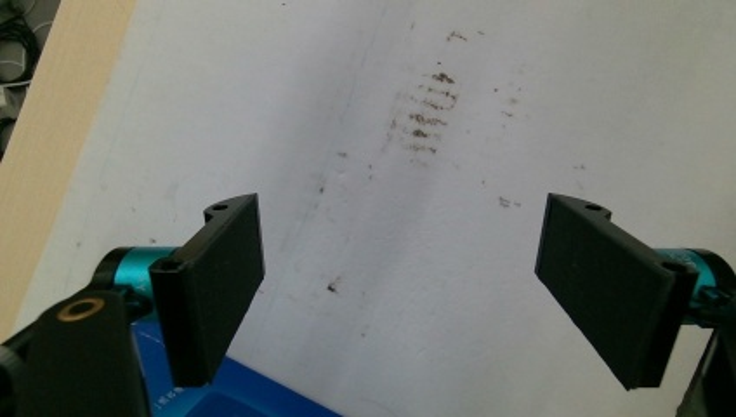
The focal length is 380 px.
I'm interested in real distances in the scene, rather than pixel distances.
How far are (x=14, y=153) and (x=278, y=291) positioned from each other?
0.955 feet

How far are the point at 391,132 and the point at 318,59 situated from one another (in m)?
0.083

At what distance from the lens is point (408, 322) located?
28.5cm

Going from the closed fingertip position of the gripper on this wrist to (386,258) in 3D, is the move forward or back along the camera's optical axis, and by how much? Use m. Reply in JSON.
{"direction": "forward", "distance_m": 0.174}

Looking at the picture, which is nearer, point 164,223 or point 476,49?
point 476,49

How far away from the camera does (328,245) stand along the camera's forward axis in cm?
29.4

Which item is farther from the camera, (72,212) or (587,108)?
(72,212)

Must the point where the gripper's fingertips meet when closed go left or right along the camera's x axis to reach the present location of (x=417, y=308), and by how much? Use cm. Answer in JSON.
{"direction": "right", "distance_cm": 2.7}

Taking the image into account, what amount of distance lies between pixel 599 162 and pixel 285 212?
0.777 feet

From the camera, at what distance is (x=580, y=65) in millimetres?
273

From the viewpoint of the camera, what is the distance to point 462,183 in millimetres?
281

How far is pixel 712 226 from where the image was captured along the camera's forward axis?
26.1 centimetres

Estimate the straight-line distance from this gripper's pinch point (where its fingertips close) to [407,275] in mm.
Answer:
178

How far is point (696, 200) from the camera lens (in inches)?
10.33

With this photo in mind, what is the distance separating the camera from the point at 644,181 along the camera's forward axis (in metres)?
0.266

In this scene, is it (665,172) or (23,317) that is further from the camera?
(23,317)

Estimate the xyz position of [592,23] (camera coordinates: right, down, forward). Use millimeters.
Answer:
(164, -135, 272)

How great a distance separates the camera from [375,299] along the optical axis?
0.288 metres

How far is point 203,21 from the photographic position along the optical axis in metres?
0.310

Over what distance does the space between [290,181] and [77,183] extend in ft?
0.631

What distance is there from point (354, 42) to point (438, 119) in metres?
0.089

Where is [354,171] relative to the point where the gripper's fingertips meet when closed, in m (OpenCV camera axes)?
(-0.020, -0.036, 0.178)

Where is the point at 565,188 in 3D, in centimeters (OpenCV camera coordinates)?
(14.3, -1.5, 27.3)

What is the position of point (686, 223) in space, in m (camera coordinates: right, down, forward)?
(0.224, 0.010, 0.263)

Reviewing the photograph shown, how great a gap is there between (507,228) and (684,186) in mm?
125
